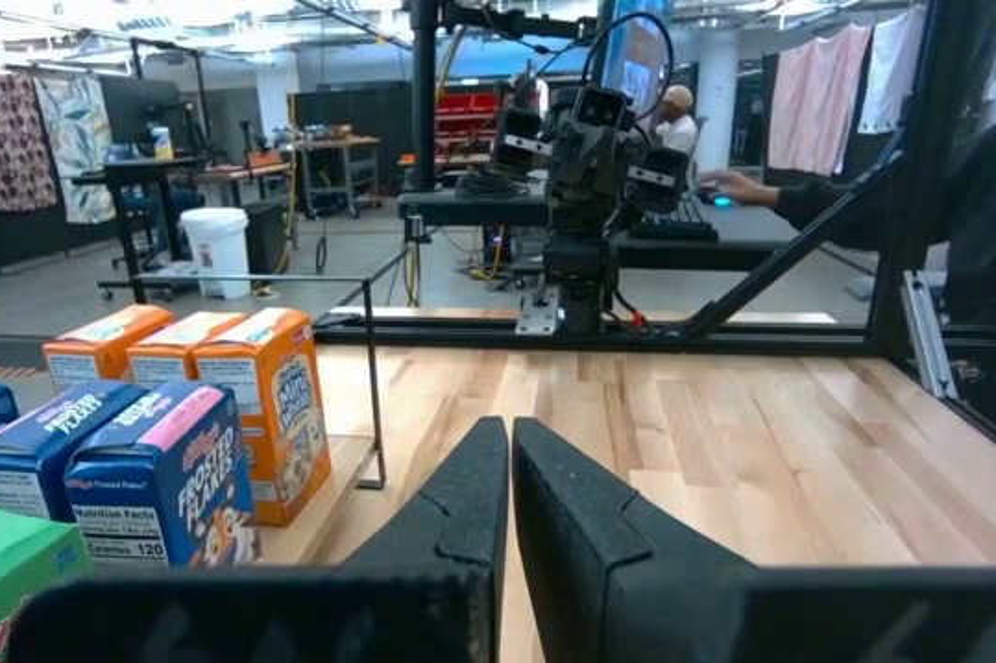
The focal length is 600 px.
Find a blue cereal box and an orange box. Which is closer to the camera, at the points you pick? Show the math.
Blue cereal box: at (159, 486), depth ≈ 23.5 cm
Orange box: at (257, 359), depth ≈ 34.8 cm
Comparison: 23.5 < 34.8
Answer: blue cereal box
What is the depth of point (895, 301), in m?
0.69
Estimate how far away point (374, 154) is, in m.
5.50
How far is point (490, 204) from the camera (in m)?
1.18
